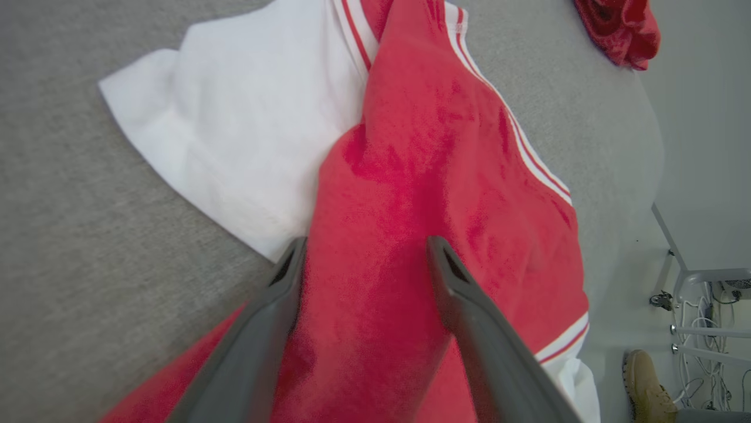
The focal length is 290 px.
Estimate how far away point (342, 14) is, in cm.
13.8
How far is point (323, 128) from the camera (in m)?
0.13
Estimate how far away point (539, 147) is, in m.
0.21
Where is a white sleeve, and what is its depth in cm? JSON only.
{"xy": [234, 136], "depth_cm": 11.1}
